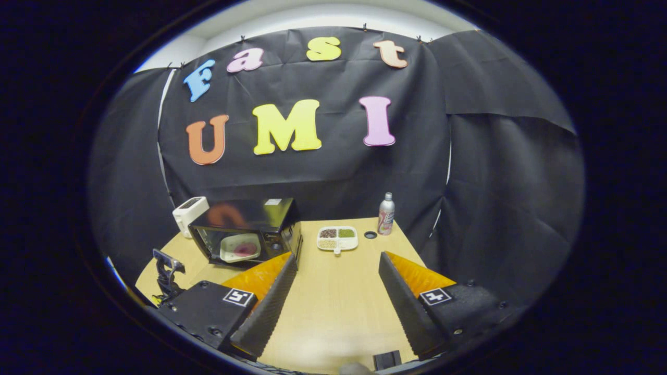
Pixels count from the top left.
Which is the more faraway one, the point at 229,278 or the point at 453,222? the point at 453,222
Of the point at 387,172 and the point at 277,204, is the latter farther from the camera? Return a boolean. false
Give the range difference of the point at 429,114 relative to the point at 283,203. Answer in cm. 16.9 cm
I want to know how far the point at 420,114 is from the camera. Answer in cm. 71.9 cm
